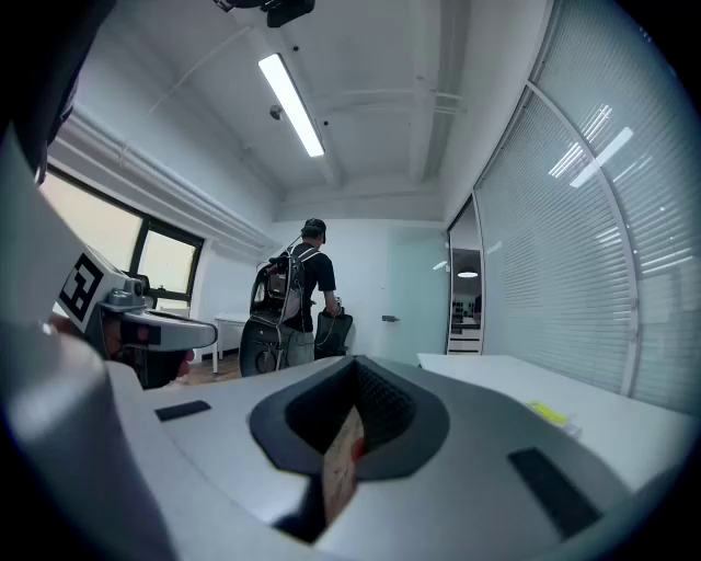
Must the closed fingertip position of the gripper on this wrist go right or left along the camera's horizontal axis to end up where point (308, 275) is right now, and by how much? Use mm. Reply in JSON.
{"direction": "left", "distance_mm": 299}

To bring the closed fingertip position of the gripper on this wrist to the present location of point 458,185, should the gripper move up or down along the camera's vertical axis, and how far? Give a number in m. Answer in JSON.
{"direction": "up", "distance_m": 1.092}

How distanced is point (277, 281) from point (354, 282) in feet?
4.480

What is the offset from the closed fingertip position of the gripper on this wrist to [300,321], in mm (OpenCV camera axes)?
(-338, 245, 898)

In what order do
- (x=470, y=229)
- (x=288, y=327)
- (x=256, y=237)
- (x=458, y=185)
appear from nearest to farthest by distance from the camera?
(x=288, y=327) → (x=458, y=185) → (x=470, y=229) → (x=256, y=237)

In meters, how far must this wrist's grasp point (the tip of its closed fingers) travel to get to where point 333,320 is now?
2.118

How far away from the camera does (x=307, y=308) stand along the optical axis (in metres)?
1.049

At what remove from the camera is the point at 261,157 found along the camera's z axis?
224.8 cm

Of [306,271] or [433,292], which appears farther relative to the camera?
[433,292]

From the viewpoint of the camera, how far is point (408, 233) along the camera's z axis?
7.312 feet

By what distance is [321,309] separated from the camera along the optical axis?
2.320 m

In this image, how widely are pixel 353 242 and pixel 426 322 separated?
58.67 inches

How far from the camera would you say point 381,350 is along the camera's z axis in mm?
2005

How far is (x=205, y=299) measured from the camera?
1.884 m

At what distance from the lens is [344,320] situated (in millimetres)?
2115

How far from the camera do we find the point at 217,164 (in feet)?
5.614

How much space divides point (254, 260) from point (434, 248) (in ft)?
9.852

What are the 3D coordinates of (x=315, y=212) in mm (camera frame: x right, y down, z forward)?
(-670, -1084, 2711)

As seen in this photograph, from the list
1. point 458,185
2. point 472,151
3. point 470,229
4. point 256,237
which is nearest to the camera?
point 472,151

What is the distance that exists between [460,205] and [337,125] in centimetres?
188.4

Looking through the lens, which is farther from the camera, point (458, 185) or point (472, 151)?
point (458, 185)

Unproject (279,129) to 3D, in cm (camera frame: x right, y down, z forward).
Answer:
(-106.9, -206.8, 178.5)

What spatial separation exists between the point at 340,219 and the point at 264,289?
1841 millimetres

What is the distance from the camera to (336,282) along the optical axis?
7.663ft

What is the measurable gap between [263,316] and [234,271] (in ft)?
6.693

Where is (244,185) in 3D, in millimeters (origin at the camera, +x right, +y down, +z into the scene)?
(-1836, -1488, 2265)

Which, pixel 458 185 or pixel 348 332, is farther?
pixel 348 332
